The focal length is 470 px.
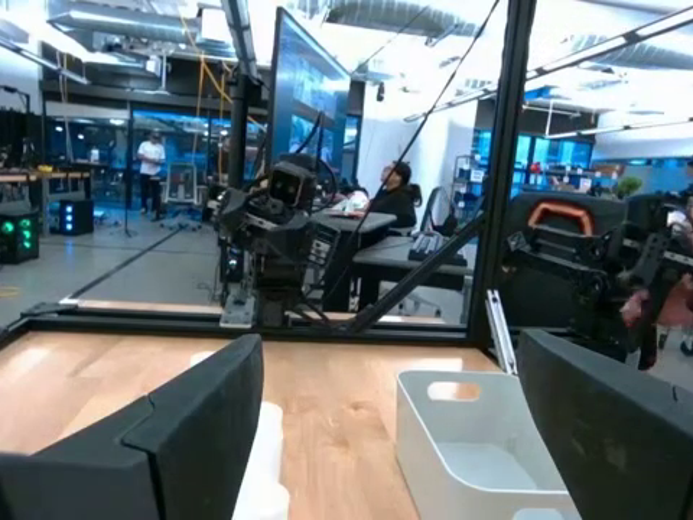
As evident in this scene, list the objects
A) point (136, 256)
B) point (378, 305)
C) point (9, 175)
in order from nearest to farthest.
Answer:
point (378, 305) < point (9, 175) < point (136, 256)

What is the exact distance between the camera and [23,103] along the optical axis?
15.310 feet

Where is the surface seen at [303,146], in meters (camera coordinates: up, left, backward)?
(0.339, 0.128, -1.404)

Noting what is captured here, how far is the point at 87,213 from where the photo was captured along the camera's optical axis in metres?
5.038

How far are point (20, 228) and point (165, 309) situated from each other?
13.379 feet

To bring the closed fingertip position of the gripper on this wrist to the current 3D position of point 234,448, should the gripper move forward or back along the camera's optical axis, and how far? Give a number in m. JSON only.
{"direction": "back", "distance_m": 0.024}

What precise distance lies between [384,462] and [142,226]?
17.480ft

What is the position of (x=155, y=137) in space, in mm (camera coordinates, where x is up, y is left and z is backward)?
(1304, 2046, -4984)

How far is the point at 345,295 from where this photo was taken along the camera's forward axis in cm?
128.8

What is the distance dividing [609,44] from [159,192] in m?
4.511

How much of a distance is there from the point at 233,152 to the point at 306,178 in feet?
2.480

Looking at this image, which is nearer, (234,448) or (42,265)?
(234,448)

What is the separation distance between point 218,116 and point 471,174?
270.3 cm

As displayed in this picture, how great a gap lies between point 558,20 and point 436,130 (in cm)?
132.5

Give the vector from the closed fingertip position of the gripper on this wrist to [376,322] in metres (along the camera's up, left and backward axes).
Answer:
(-0.090, -0.042, -0.715)

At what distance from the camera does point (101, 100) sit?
4.936m

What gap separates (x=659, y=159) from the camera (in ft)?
14.308

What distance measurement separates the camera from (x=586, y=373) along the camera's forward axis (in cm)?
8.0

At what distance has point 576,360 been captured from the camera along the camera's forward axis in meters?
0.085

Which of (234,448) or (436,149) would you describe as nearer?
(234,448)

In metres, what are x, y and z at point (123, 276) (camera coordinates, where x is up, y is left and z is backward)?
(-0.142, 1.907, -3.972)

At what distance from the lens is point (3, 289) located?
3340 mm

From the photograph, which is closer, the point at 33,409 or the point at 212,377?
the point at 212,377

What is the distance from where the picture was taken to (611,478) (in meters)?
0.075

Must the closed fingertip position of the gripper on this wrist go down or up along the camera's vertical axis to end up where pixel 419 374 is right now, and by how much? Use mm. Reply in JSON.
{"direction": "down", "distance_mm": 98}

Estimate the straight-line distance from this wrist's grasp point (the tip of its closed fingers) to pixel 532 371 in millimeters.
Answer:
32

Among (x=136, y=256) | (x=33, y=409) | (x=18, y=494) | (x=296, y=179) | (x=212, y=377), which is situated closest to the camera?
(x=18, y=494)
